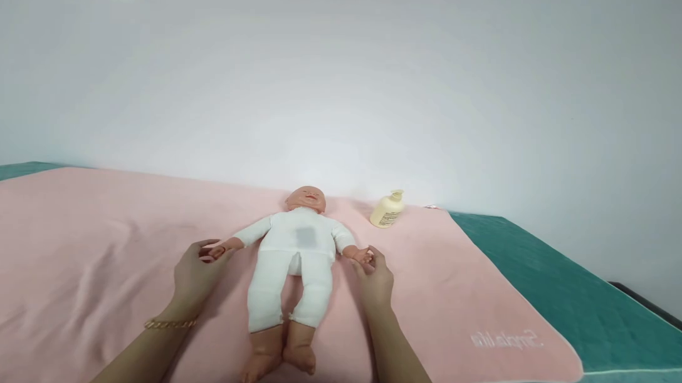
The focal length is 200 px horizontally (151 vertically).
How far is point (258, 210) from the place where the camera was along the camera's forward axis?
23.16 inches

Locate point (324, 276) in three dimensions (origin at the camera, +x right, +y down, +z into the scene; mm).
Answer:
(-30, 208, 369)

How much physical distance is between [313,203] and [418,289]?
1.141 feet

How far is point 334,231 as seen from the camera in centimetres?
50.3

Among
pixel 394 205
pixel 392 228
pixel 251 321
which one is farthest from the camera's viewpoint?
pixel 392 228

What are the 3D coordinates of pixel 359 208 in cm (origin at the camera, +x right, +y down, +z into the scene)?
(6.7, 8.0, 72.8)

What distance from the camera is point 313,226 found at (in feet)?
1.546

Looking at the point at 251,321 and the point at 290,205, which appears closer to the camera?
the point at 251,321

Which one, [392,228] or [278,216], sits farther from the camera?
[392,228]

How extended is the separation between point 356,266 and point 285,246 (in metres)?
0.157

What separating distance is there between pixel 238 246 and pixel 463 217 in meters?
0.823

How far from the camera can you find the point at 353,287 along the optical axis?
39.3cm

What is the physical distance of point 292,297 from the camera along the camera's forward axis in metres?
0.371

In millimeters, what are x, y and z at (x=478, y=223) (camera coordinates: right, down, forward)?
(534, 166, 798)

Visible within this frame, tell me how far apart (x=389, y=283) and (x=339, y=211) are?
317mm

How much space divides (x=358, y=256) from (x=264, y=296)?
0.649 feet

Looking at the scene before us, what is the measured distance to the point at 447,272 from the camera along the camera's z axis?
502 mm

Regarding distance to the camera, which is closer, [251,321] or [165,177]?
[251,321]

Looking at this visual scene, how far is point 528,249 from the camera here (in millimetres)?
716

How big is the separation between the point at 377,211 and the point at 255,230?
346mm

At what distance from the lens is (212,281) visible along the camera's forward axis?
0.326m

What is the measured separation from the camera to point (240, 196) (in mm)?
639

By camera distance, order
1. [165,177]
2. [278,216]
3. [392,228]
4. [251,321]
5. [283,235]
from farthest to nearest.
1. [165,177]
2. [392,228]
3. [278,216]
4. [283,235]
5. [251,321]
